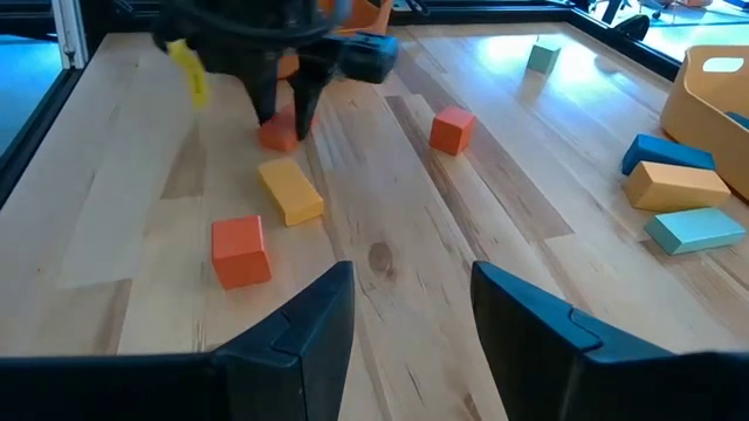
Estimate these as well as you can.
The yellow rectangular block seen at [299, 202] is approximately 2.8 centimetres in width.
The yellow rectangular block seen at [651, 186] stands 3.0 centimetres high.
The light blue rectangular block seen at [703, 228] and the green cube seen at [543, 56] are 30.3 centimetres apart.
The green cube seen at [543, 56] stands 3.1 centimetres high.
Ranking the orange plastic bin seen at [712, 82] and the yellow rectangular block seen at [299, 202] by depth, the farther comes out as the orange plastic bin.
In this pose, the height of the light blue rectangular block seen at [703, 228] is 1.6 centimetres.
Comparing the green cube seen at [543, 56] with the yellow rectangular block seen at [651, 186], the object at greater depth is the green cube.
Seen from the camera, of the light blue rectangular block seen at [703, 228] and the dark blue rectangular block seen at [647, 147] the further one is the dark blue rectangular block.
